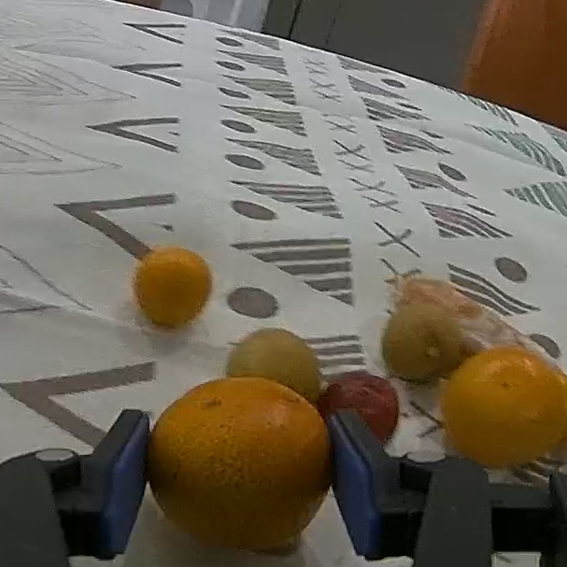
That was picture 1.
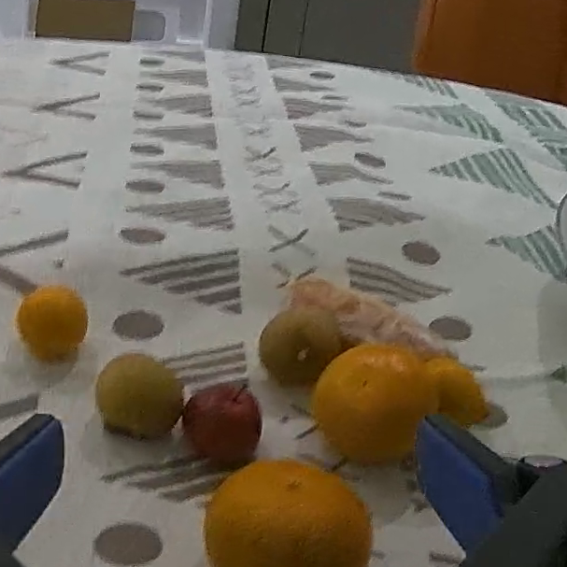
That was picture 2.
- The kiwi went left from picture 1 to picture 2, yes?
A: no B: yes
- B: yes
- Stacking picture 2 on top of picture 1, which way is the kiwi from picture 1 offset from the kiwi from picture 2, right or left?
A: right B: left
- A: right
